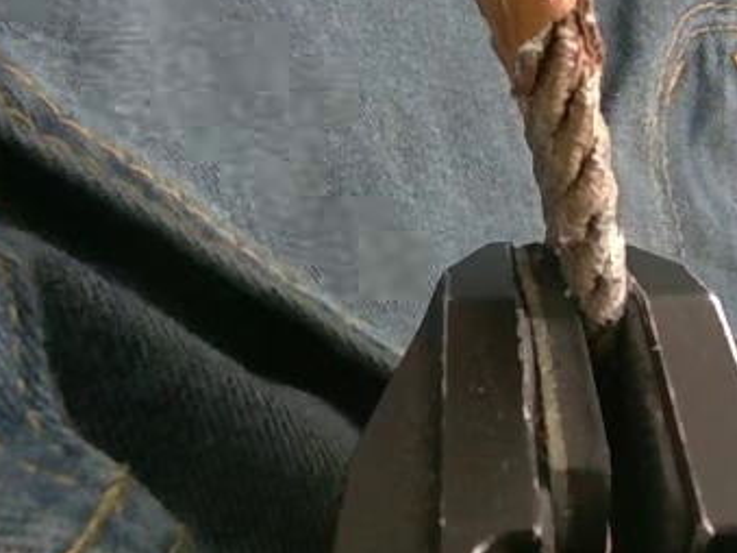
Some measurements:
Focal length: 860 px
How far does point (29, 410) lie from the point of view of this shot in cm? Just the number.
7.7
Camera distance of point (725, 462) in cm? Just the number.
5.8
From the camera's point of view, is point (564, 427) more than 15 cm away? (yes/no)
No.
